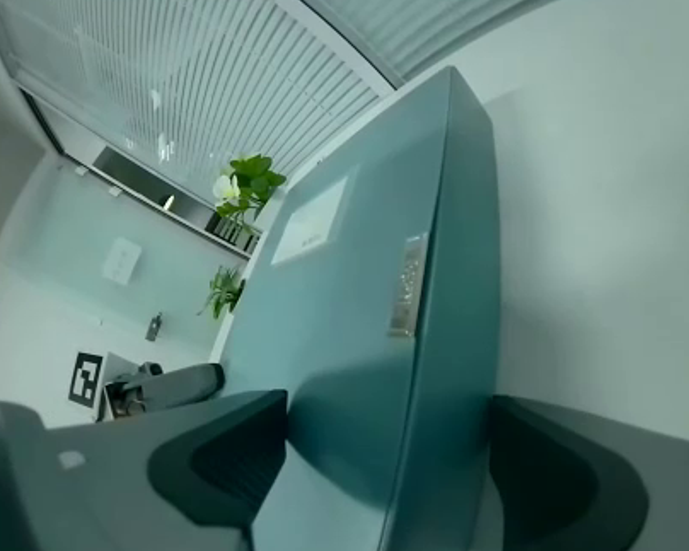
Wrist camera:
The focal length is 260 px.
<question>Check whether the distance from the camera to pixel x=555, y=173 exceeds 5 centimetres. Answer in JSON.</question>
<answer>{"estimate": true}</answer>
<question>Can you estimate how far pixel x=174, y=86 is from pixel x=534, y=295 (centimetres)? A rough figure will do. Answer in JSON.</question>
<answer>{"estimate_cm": 90}</answer>
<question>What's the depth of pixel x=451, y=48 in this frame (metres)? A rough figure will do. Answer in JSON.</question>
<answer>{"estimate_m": 0.30}</answer>
